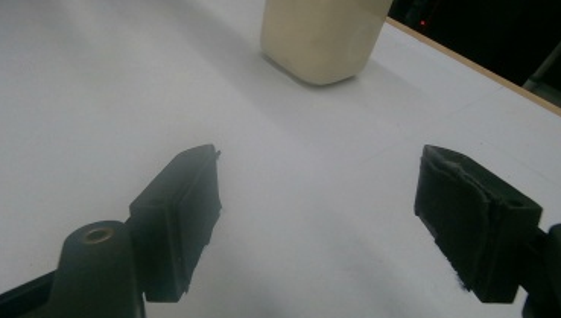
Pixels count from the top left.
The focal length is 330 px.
Operator: How far is the spot at pixel 414,89 from where the picture was taken? Answer in a sentence.
Robot: The depth is 12.5 inches.
Operator: Please tell me the depth of the cup located at 323,26 as seen from the camera. Answer in a sentence.
Robot: The camera is 9.2 inches from the cup located at 323,26.
Operator: What's the distance from my viewpoint to the spot at pixel 192,292? Tell me briefly.
Robot: Close to 5.1 inches.
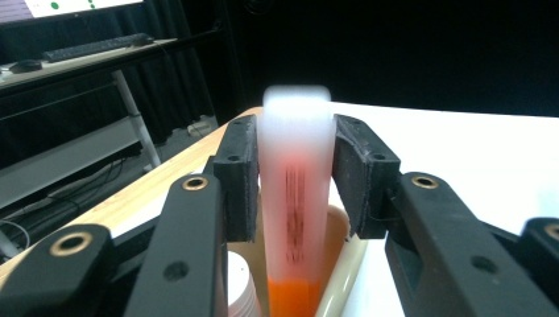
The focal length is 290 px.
Operator: How far is the spot at pixel 168,70 from where the picture was taken? Answer in a sentence.
Robot: The depth is 77.6 inches.
Operator: Please tell me the depth of the spot at pixel 129,152 as seen from the camera. Answer in a sentence.
Robot: The camera is 67.1 inches from the spot at pixel 129,152.
Operator: What's the distance from my viewpoint to the spot at pixel 94,103? Tell me briefly.
Robot: Close to 57.0 inches.
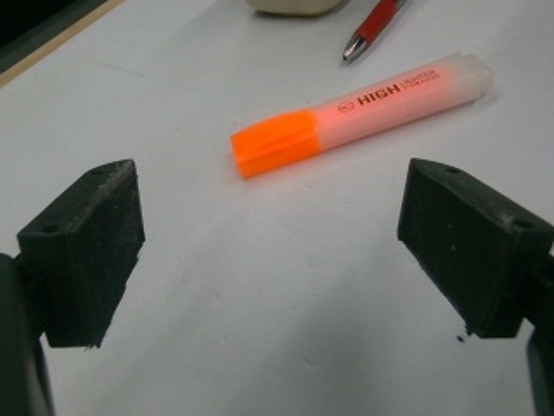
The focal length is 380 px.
Operator: How far is the spot at pixel 546,377 from where the picture was taken? Answer in a sentence.
Robot: The depth is 2.6 inches.
Operator: Please tell me the depth of the highlighter located at 360,113 as seen from the camera. Answer in a sentence.
Robot: The camera is 6.8 inches from the highlighter located at 360,113.
Operator: What's the distance from my viewpoint to the spot at pixel 347,380? Tell me briefly.
Robot: Close to 4.7 inches.
